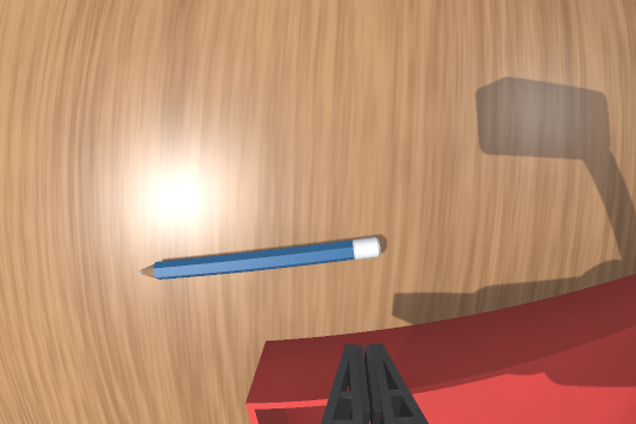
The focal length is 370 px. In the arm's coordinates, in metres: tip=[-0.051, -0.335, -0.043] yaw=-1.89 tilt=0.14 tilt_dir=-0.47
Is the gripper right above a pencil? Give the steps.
Pencil: at (265, 260)
Where the gripper would land: (354, 308)
Gap right in the image ≈ -0.041 m
Gap up in the image ≈ 0.026 m
Image right, in the arm's axes = (cos(yaw), sin(yaw)) = (cos(-1.89), sin(-1.89)) = (-0.314, -0.949)
Image up, in the arm's axes = (-sin(yaw), cos(yaw)) = (0.949, -0.314)
Move = gap right × image right + gap up × image up = -0.041 × (-0.314, -0.949) + 0.026 × (0.949, -0.314) = (0.038, 0.031) m
Goal = tip + move = (-0.051, -0.335) + (0.038, 0.031) = (-0.013, -0.304) m
Length of the move = √(0.038² + 0.031²) = 0.049 m
Lined up (within 0.02 m)? 0.049 ≥ 0.02, so no
